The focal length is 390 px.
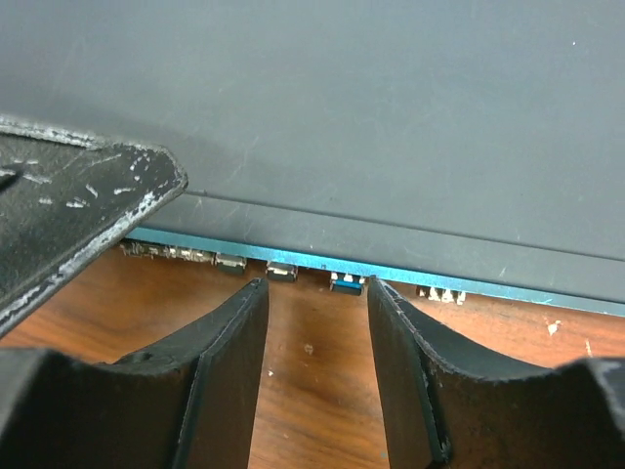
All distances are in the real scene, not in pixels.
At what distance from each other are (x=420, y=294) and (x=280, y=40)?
12.7 centimetres

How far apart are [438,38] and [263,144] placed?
3.20 inches

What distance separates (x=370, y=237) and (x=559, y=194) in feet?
0.240

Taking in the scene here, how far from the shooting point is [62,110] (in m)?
0.153

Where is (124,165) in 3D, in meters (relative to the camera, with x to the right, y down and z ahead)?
(-0.049, -0.019, 0.094)

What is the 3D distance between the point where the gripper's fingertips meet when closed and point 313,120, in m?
0.065

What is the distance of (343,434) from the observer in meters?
0.181

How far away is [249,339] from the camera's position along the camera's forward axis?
10.9cm

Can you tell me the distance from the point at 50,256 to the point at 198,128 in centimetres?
8.3

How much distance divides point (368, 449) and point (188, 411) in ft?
0.476

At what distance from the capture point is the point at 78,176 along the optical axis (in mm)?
88

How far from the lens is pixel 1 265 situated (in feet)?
0.257

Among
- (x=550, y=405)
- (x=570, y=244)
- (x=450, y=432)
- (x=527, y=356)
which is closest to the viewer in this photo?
(x=550, y=405)

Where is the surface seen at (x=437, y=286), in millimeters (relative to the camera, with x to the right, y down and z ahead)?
(44, 17, 144)

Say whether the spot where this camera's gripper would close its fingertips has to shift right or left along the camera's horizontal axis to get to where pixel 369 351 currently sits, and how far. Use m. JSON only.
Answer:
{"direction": "right", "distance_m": 0.025}

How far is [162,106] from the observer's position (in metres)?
0.152

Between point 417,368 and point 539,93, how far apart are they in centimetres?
12.9

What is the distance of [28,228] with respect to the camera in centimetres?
8.2

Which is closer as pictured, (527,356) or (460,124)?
(460,124)

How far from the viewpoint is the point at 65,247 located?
85 mm

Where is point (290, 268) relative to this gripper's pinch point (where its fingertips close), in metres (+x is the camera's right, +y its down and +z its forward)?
(-0.011, -0.006, 0.013)

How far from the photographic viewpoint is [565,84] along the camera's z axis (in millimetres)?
147

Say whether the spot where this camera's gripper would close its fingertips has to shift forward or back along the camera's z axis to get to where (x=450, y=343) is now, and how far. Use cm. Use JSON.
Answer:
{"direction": "back", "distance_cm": 6.6}

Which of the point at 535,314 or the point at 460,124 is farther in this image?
the point at 535,314

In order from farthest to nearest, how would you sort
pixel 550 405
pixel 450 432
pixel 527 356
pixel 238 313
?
pixel 527 356, pixel 238 313, pixel 450 432, pixel 550 405

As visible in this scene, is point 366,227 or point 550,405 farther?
point 366,227

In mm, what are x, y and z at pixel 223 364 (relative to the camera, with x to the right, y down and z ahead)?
(-21, 26, 81)
